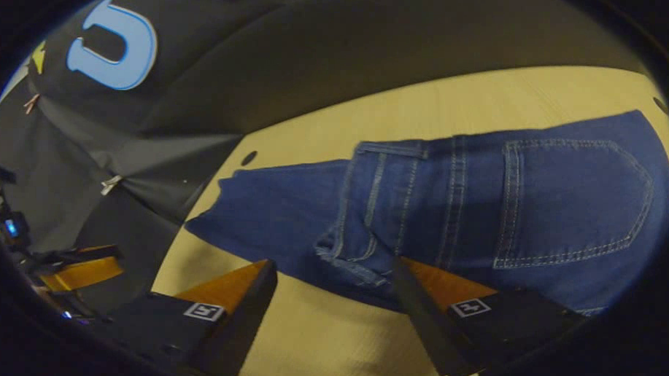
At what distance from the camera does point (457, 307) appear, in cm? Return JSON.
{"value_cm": 7.5}

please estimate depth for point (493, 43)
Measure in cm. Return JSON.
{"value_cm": 21.0}

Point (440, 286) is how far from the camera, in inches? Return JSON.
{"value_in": 4.0}

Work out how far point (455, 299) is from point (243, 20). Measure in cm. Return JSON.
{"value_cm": 44.5}

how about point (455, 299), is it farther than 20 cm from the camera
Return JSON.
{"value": false}

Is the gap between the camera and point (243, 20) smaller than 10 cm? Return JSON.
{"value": false}

